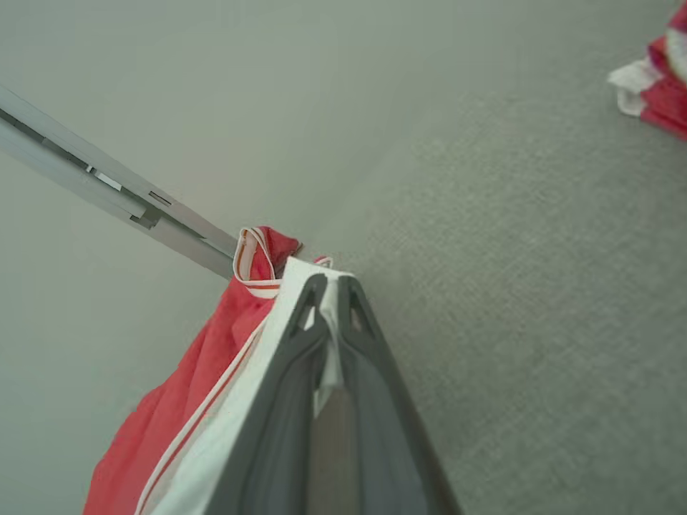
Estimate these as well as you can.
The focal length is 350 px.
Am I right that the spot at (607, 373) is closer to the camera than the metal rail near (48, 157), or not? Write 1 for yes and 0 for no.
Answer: 1
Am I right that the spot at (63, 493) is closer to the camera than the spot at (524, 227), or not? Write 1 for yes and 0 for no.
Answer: 0
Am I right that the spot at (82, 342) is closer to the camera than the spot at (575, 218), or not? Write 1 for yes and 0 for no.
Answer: 0
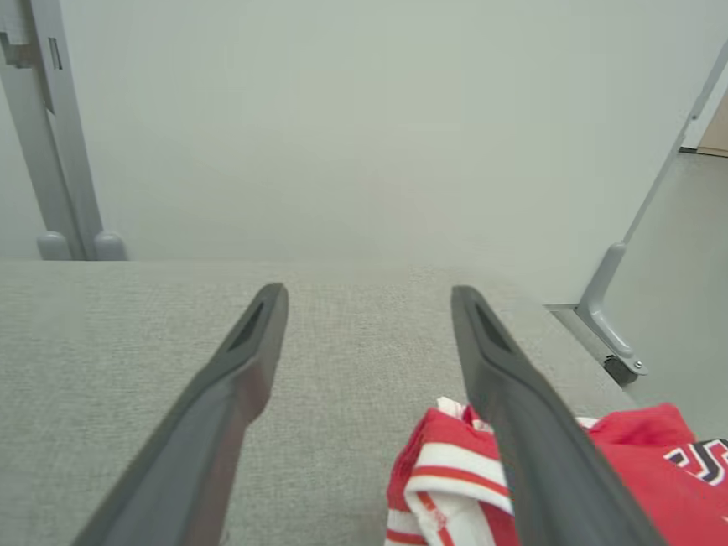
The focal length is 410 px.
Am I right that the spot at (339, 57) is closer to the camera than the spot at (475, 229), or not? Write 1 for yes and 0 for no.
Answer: 1
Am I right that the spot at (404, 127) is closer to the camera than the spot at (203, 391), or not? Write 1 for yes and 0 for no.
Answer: 0
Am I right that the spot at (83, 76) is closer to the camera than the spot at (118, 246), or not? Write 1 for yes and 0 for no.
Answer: 1
